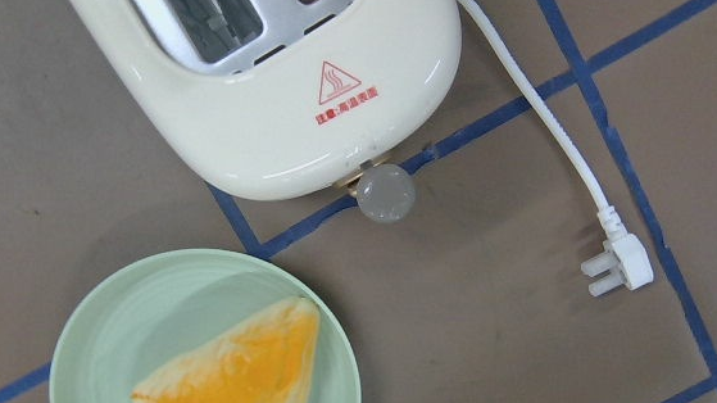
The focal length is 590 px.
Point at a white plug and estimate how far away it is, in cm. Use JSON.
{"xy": [626, 262], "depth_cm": 37.8}
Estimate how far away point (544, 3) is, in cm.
37.0
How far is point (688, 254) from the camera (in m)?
0.403
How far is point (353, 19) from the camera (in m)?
0.218
